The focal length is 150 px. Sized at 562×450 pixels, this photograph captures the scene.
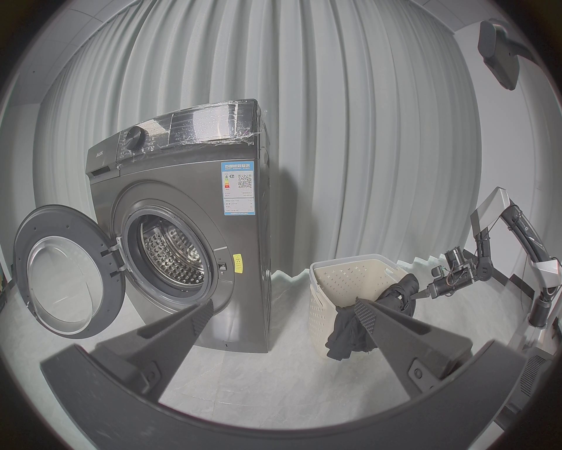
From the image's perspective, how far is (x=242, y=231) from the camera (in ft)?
1.09

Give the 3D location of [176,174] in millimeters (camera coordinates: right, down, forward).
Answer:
(-229, -110, 285)

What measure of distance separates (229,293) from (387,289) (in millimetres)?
536

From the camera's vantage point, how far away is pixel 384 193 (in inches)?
34.25

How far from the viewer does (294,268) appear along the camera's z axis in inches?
39.47

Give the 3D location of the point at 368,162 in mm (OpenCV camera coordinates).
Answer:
(514, -368, 782)

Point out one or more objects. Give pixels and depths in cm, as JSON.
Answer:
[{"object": "washing machine", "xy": [246, 263], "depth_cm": 35.9}, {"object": "drum", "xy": [169, 251], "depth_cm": 57.8}]

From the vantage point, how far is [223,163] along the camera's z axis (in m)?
0.28

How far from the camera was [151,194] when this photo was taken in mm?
307

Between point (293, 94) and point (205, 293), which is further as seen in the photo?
point (293, 94)

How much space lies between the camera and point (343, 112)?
0.68 meters

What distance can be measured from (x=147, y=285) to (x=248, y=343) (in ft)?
1.39

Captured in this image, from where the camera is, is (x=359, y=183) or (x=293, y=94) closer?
(x=293, y=94)

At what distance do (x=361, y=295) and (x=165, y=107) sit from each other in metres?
1.54

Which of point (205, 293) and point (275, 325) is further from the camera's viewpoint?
point (275, 325)

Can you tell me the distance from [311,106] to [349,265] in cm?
85.7

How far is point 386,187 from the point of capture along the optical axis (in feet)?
2.80

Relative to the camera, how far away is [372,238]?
0.98 meters
